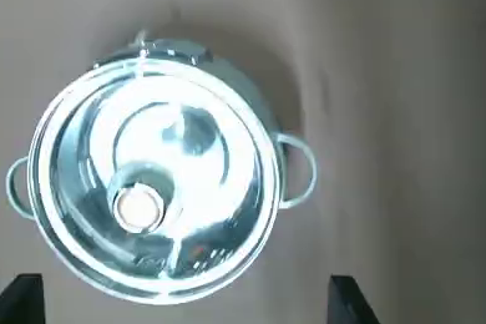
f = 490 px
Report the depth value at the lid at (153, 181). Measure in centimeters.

42.0

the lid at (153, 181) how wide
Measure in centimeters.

24.3

